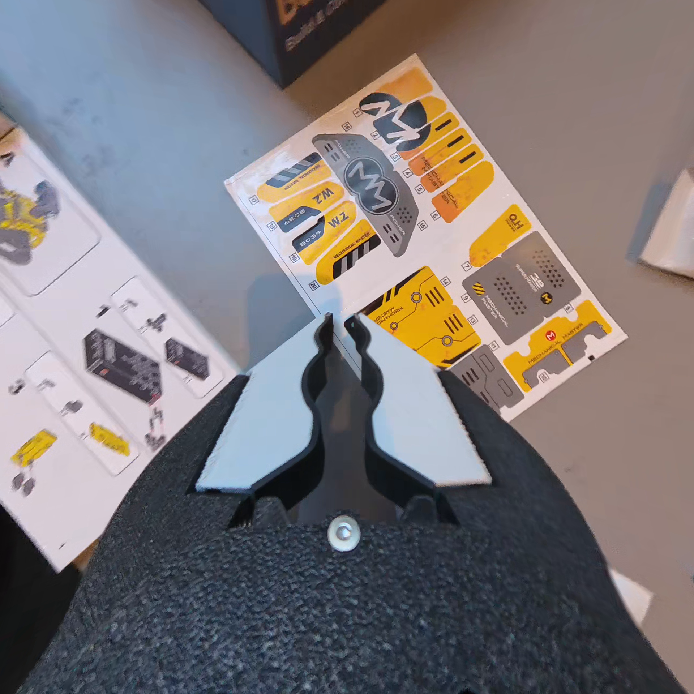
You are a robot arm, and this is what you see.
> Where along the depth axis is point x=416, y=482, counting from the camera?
65 mm
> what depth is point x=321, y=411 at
152 mm
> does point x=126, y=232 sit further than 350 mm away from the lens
no
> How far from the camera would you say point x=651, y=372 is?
154 mm
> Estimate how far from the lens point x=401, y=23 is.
162 mm
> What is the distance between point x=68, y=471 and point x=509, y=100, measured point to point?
303 mm
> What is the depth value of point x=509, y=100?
160 mm
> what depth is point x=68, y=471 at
146 mm
